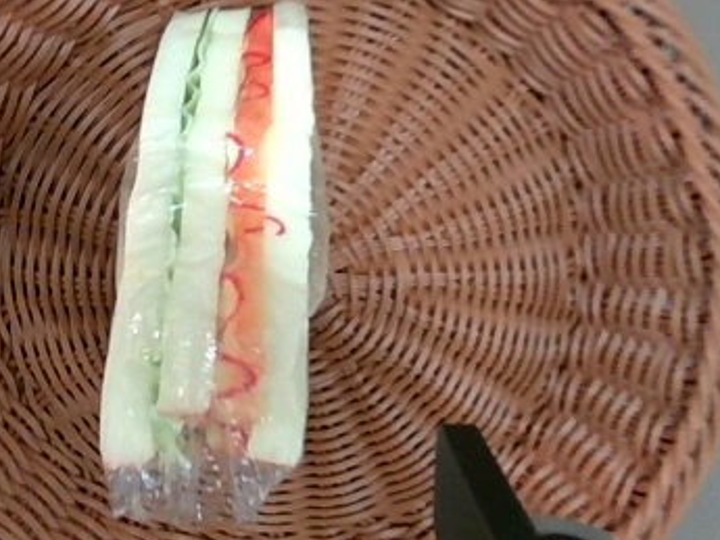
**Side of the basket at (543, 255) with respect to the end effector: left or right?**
right

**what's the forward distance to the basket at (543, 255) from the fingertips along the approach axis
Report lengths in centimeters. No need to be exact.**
13

